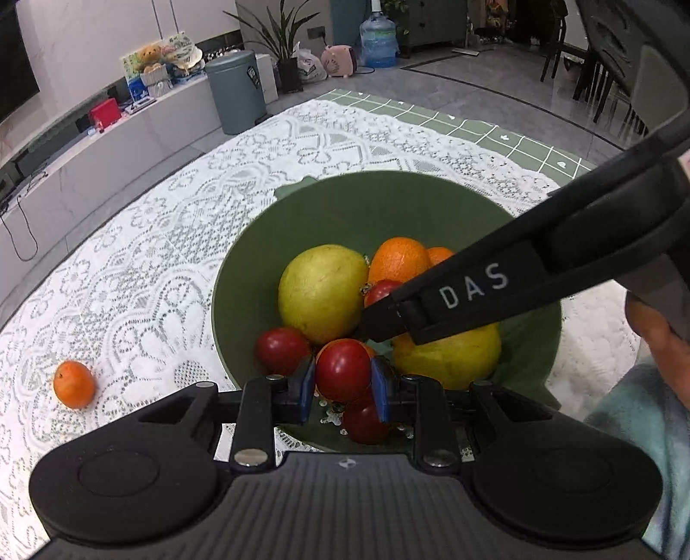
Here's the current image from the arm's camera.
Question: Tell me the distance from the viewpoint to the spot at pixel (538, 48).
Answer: The camera sees the spot at pixel (538, 48) at a depth of 3.02 m.

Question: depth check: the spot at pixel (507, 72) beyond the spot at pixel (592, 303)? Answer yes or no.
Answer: Yes

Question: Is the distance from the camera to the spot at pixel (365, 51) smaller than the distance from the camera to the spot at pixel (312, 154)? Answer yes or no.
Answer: No

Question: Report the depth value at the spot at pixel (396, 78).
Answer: The spot at pixel (396, 78) has a depth from the camera of 1.78 m.

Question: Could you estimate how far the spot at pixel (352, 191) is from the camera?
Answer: Relative to the camera, the spot at pixel (352, 191) sits at a depth of 0.23 m.

